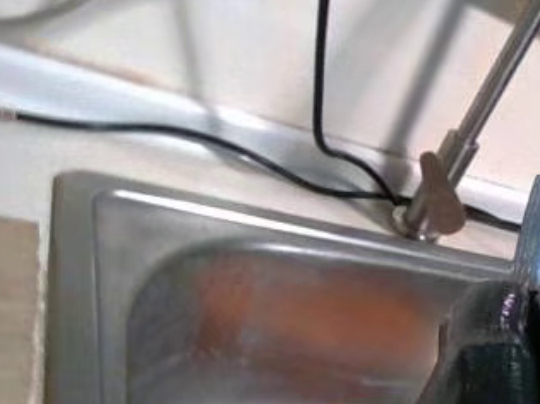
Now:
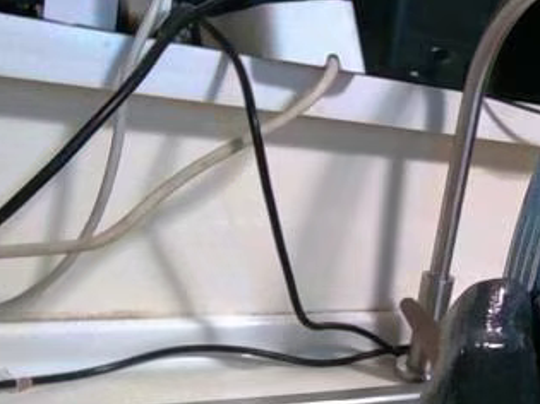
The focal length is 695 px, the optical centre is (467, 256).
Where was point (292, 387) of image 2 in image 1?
[284, 205]
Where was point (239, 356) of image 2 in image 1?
[236, 156]
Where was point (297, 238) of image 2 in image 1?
[335, 53]
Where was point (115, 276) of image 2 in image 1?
[130, 30]
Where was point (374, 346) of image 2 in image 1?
[375, 188]
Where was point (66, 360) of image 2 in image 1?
[57, 104]
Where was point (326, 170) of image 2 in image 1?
out of view
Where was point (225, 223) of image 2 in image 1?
[261, 10]
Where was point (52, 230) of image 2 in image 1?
out of view
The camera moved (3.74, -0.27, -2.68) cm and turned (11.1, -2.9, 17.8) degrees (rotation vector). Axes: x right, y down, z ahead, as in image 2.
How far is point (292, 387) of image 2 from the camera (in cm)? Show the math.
Same point in image 1: (284, 205)
Lens distortion: small
Corrected for the turn = (284, 205) rotated by (-11.1, 2.9, -17.8) degrees = (333, 391)
Shift in x = 333 - 292 = 41 px
Pixels from centre = 333 - 467 = -134 px
Depth = (focal length * move right - pixels from centre * move ahead) / shift = (695 * 3.74 - (-134) * (-2.68)) / 41 = (2599.3 - 359.12) / 41 = 2240.18 / 41 = 54.6 cm
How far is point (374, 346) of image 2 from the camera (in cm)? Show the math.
Same point in image 1: (375, 188)
Lens distortion: small
Corrected for the turn = (375, 188) rotated by (-11.1, 2.9, -17.8) degrees = (414, 347)
Shift in x = 414 - 374 = 40 px
Pixels from centre = 414 - 467 = -53 px
Depth = (focal length * move right - pixels from centre * move ahead) / shift = (695 * 3.74 - (-53) * (-2.68)) / 40 = (2599.3 - 142.04) / 40 = 2457.26 / 40 = 61.4 cm
